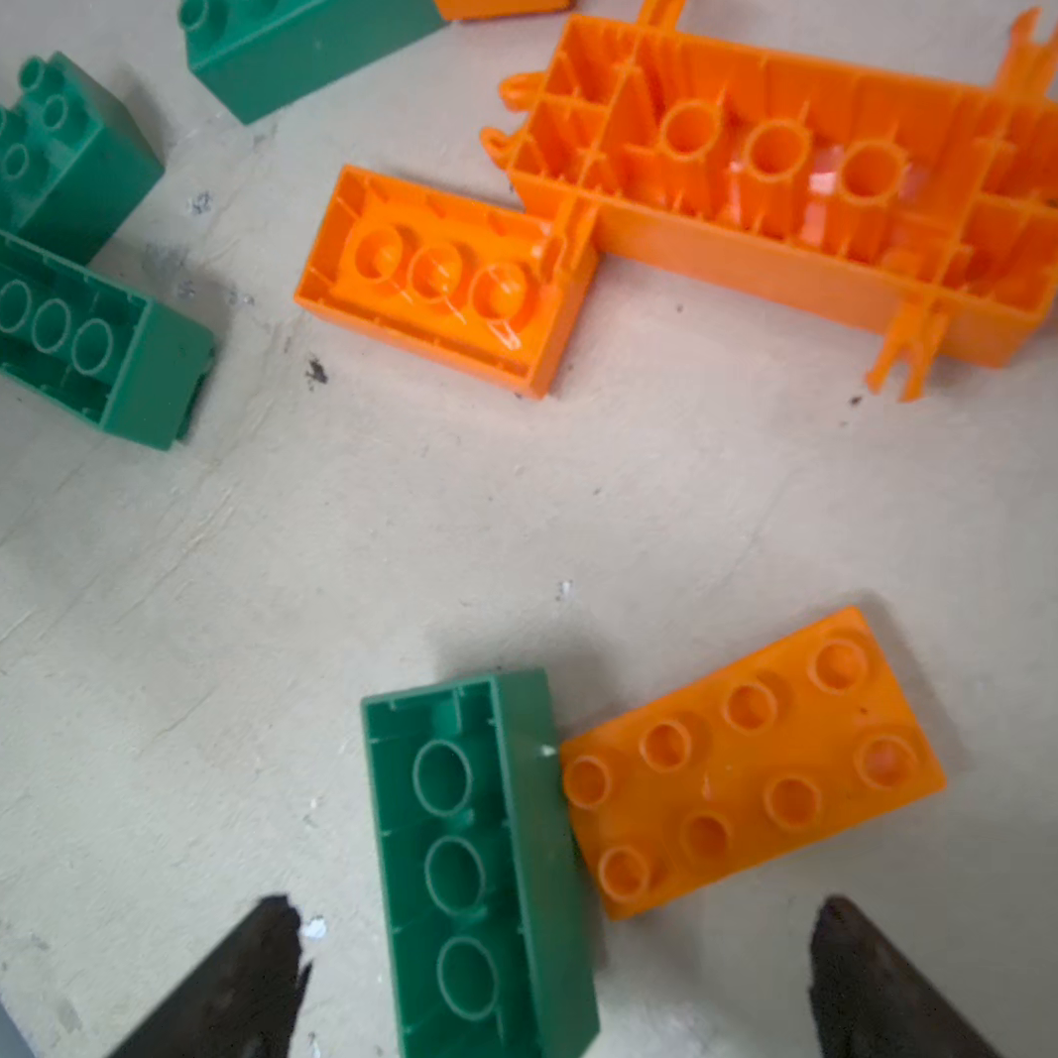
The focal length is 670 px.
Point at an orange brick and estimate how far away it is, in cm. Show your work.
Position in the image: (767, 759)
Opposite edges: (576, 837), (902, 695)
Span in pixels = √((902 - 576)² + (837 - 695)²) = 356 px
Physical span ≈ 6.3 cm
Depth = focal length × physical span / span in pixels = 670 × 6.3 / 356 = 11.9 cm
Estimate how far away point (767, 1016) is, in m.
0.123
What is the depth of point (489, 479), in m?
0.150
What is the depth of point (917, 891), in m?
0.118
